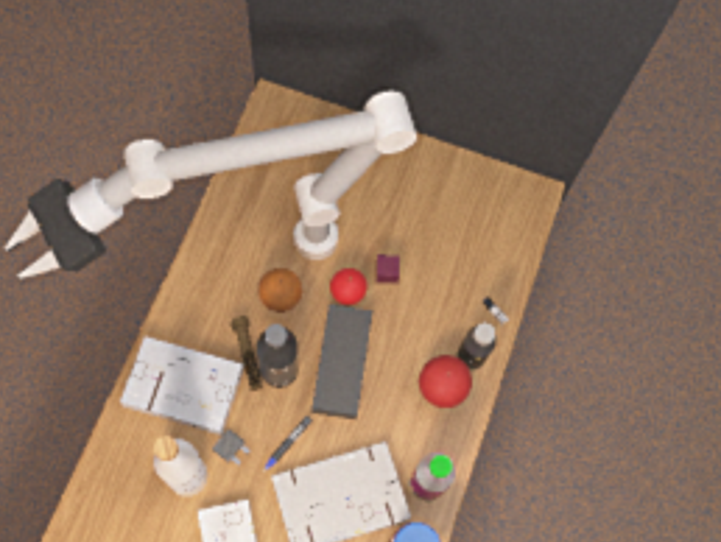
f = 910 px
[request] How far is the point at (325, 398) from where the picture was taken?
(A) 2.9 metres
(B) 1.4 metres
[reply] (B)
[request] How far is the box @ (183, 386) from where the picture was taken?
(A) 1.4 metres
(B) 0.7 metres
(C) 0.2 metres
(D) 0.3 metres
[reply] (A)
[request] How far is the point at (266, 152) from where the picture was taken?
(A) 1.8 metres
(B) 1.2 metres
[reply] (B)
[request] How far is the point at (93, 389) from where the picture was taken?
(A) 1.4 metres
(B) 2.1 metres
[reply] (B)
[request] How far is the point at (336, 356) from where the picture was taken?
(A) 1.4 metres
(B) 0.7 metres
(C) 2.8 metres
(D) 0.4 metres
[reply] (A)
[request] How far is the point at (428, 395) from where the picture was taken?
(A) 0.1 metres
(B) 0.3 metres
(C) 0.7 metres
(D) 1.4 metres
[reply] (D)
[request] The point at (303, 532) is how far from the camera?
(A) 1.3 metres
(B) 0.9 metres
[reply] (A)
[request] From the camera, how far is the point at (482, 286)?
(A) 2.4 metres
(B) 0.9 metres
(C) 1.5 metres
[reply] (C)
